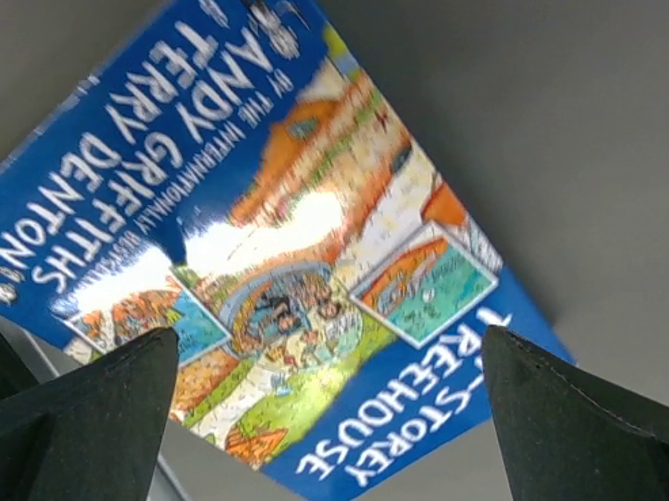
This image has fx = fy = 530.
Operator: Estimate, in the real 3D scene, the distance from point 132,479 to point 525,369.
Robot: 9.0 centimeters.
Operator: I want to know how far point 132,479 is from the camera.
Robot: 11.5 centimeters.
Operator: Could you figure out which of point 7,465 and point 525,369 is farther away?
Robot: Point 525,369.
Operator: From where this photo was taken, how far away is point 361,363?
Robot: 19.7 centimeters.
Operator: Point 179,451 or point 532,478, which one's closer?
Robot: Point 532,478.
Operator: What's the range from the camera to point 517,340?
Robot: 12.9 centimeters.
